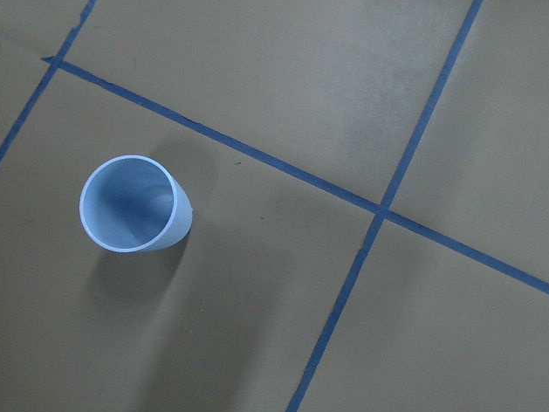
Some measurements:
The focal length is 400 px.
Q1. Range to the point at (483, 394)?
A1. 15 inches

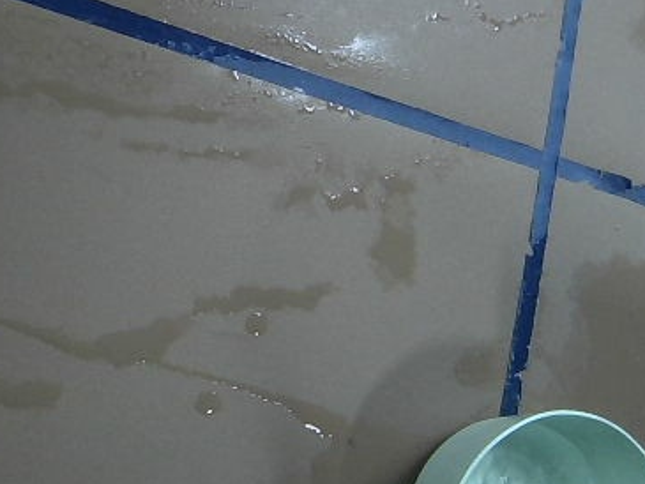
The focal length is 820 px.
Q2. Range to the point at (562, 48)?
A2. 16 inches

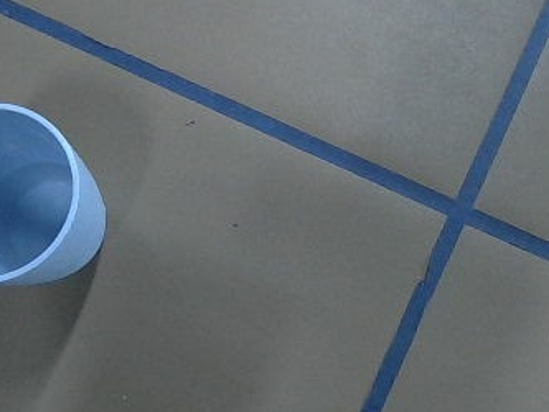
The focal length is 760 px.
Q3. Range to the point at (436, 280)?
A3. 16 inches

